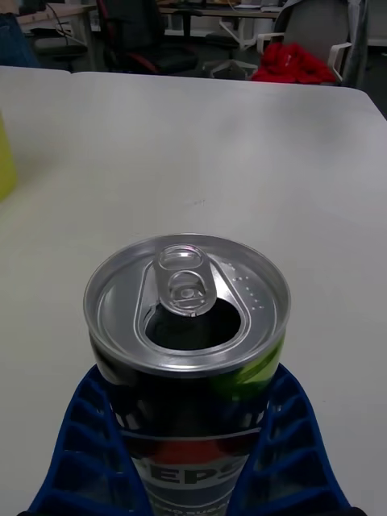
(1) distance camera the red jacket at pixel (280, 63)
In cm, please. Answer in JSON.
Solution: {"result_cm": 208.8}
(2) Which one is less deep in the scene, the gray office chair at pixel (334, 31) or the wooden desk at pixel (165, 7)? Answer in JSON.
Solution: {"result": "gray office chair"}
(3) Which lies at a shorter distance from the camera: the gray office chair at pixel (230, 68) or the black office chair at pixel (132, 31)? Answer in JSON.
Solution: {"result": "black office chair"}
